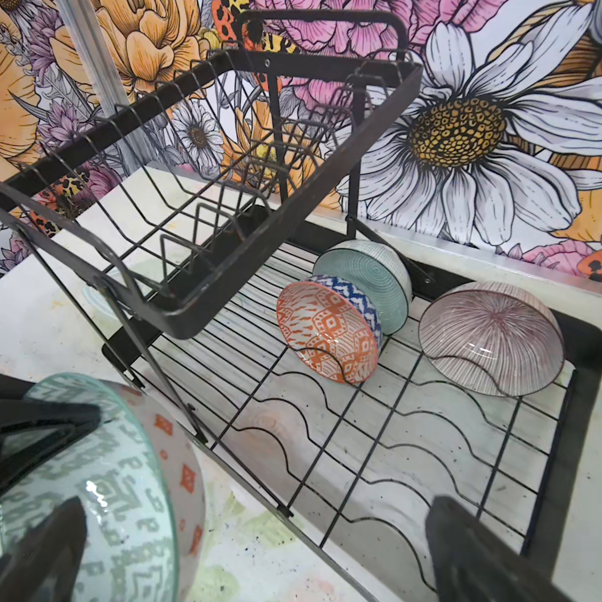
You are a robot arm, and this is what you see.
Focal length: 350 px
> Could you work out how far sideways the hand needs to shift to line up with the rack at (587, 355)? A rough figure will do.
0.30 metres to the right, approximately.
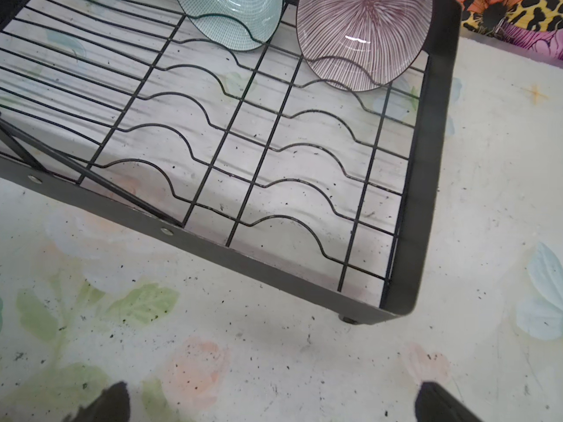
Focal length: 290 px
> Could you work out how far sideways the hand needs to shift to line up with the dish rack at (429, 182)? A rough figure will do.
0.11 metres to the right, approximately.
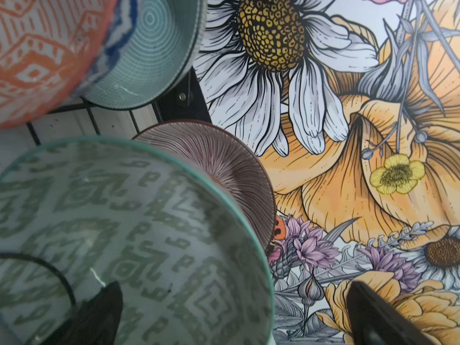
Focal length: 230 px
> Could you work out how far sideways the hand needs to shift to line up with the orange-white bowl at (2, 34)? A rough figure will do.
0.11 metres to the left, approximately.
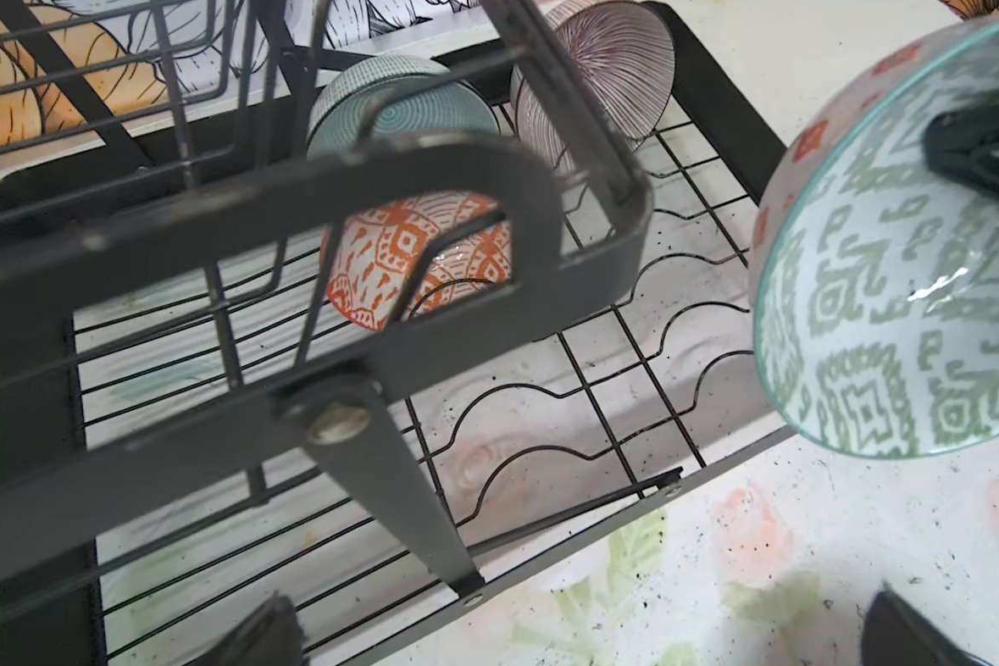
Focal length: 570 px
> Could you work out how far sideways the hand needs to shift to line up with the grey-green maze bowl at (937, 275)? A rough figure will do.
0.12 metres to the right, approximately.
